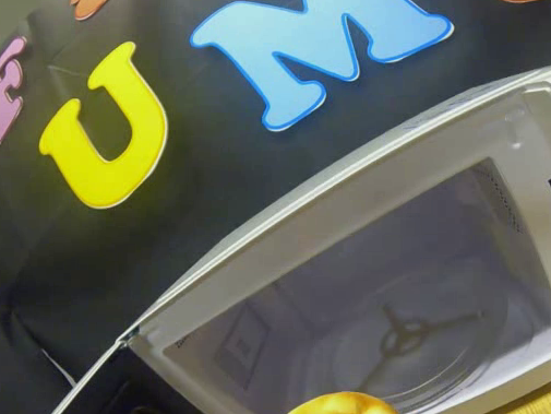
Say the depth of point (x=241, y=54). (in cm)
~55.0 cm.
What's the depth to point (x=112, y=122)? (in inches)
~24.8 in.
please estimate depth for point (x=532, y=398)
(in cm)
~17.5 cm.
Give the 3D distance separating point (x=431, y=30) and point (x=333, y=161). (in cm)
~29.8 cm.
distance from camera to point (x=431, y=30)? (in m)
~0.459 m.
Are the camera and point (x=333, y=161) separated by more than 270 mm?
Yes.
